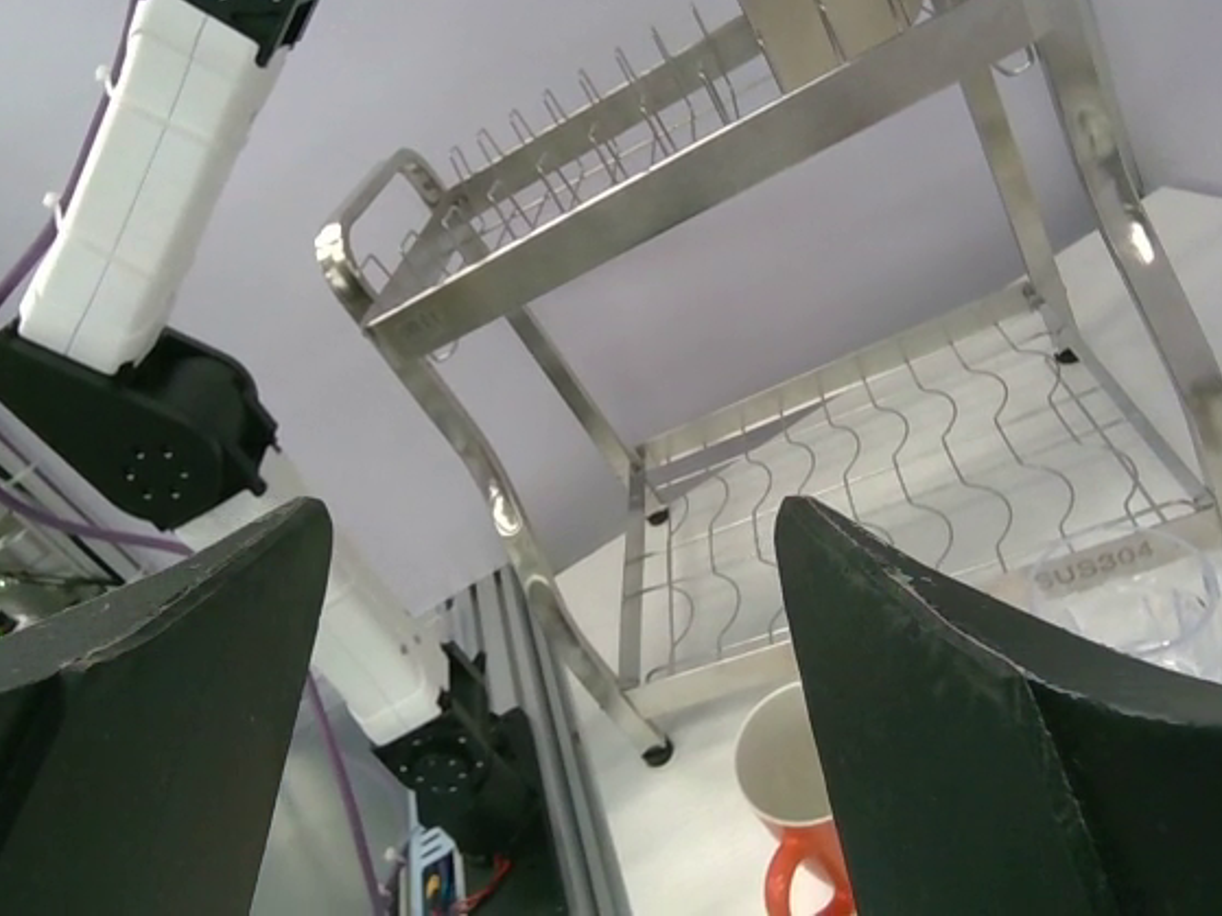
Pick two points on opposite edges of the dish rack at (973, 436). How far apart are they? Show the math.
Physical size ≈ 39.4 cm
Opposite edges: (450, 441), (1142, 208)
Size in pixels = √((1142 - 450)² + (441 - 208)²) = 730 px
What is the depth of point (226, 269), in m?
0.744
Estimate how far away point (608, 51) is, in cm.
72.7
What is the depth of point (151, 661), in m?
0.085
